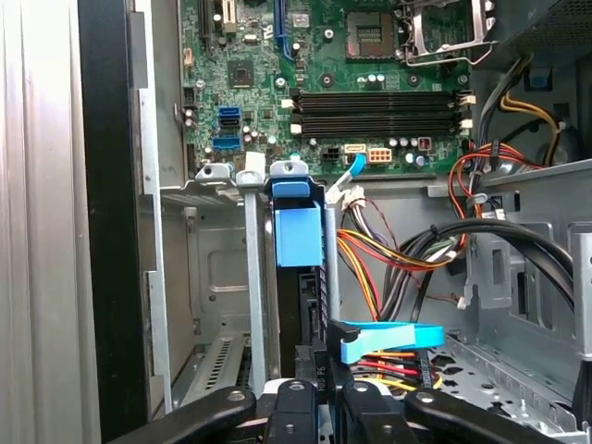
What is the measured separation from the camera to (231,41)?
307 mm

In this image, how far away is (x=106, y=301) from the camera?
0.145m

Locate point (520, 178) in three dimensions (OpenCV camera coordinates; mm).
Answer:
(158, -34, 256)

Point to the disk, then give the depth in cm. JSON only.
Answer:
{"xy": [298, 236], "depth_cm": 16.8}

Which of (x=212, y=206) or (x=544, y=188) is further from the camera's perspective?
(x=212, y=206)

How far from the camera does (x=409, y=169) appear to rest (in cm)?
31.9

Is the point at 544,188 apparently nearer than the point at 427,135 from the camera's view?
Yes

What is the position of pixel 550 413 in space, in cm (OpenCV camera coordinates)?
(13.8, 10.1, 19.6)

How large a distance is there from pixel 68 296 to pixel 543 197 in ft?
1.242

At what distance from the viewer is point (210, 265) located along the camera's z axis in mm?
321

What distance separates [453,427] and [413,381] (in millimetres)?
77

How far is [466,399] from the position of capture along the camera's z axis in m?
0.224

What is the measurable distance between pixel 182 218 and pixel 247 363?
13.0 cm

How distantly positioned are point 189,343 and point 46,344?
135mm

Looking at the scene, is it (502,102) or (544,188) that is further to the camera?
(502,102)

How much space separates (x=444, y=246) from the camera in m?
0.305

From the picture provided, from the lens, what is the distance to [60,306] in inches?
12.42

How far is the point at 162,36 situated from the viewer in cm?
25.8
